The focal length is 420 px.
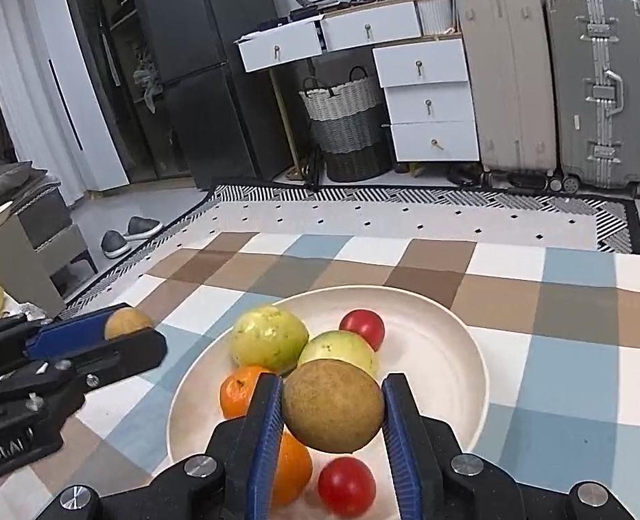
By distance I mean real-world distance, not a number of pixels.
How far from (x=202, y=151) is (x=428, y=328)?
251.5 cm

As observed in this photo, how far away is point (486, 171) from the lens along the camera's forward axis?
175.3 centimetres

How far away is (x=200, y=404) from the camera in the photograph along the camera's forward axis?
0.309 metres

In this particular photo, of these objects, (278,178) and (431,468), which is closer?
(431,468)

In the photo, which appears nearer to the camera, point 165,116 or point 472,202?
point 472,202

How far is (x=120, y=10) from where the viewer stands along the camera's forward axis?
8.118 feet

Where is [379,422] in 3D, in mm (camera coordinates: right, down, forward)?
(17, 47, 114)

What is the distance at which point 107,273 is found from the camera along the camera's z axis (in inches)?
76.85

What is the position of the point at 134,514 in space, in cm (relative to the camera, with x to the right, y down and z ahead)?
(-3.7, 5.0, 6.6)

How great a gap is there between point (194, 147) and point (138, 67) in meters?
0.898

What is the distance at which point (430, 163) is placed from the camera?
6.382 feet

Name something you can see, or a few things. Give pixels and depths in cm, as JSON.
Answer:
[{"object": "cream plate", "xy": [448, 352], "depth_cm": 30.1}]

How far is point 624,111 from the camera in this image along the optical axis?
124.6 cm

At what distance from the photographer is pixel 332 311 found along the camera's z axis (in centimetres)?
37.4

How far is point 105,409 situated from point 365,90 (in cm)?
195.4

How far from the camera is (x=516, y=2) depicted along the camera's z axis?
1.247 metres

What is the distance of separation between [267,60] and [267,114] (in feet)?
1.327
